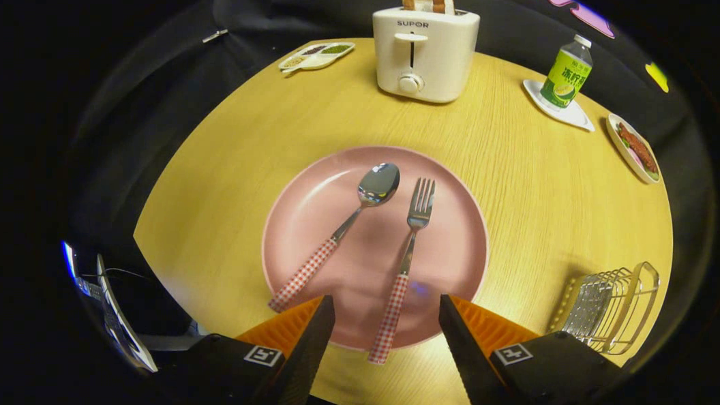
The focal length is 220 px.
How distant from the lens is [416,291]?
169 mm

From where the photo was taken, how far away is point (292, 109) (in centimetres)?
33.1

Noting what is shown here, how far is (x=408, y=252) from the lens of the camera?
18.3cm

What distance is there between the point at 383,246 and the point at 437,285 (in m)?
0.062

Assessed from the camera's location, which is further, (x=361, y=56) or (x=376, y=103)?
(x=361, y=56)

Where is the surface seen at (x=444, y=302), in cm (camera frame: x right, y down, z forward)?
(5.4, 7.6, 12.6)

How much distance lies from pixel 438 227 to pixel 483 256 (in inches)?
2.04

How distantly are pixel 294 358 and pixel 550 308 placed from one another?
228mm

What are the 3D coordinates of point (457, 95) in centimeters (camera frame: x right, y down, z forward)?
(13.5, -18.5, 27.1)

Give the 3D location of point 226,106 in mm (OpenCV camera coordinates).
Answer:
(-312, -252, 398)

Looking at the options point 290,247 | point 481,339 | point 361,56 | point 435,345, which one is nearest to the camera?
point 481,339

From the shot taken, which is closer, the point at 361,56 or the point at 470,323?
the point at 470,323

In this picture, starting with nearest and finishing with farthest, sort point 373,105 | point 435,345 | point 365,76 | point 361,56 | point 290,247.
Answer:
point 435,345
point 290,247
point 373,105
point 365,76
point 361,56

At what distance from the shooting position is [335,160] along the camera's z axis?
232 mm

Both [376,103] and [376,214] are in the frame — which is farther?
[376,103]

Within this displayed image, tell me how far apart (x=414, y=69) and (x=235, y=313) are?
1.324 feet

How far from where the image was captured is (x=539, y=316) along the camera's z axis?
5.27 inches

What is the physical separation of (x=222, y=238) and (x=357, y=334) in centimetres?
20.2

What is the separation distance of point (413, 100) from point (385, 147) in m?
0.145

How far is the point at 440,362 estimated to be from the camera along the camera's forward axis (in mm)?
140

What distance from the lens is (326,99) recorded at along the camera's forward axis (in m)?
0.330

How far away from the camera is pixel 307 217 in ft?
0.718

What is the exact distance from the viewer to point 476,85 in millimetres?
305
